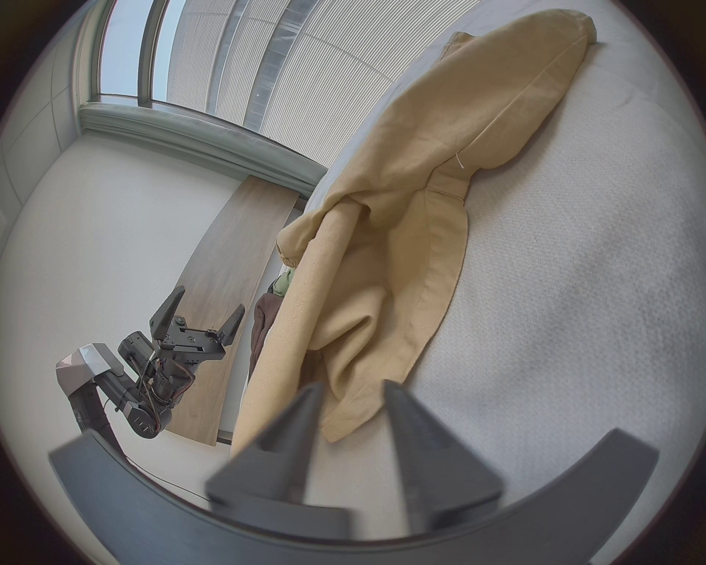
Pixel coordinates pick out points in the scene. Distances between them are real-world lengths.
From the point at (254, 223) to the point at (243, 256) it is 23.3 cm.
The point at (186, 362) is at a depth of 20.0 cm.
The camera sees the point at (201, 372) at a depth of 64.5 cm.
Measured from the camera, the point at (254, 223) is 103.8 cm away.
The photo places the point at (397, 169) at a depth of 9.7 cm.
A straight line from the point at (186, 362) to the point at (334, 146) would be 125.0 cm long.
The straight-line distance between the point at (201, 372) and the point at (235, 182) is 120.8 cm.
